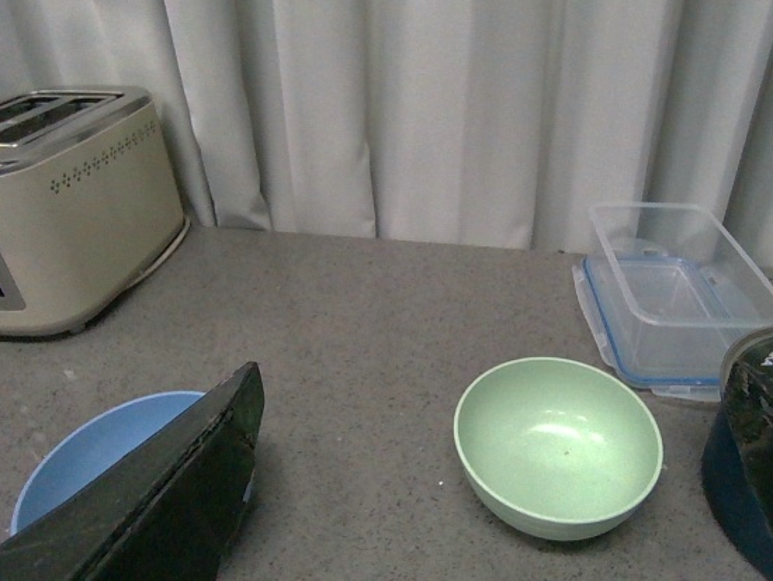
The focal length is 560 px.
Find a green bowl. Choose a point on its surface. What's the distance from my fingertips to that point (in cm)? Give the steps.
Where the fingertips would meet: at (481, 376), depth ≈ 10.0 cm
Green bowl: at (557, 443), depth ≈ 41.6 cm
Forward = object depth - fingertip depth = 41.6 - 10.0 = 31.6 cm
Right of the fingertips ≈ 8.2 cm
Down from the fingertips ≈ 12.2 cm
Distance = √(forward² + right² + down²) = √(31.6² + 8.2² + 12.2²) = 34.9 cm
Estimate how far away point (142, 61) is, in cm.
62.8
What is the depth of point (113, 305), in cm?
60.0
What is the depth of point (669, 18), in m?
0.542
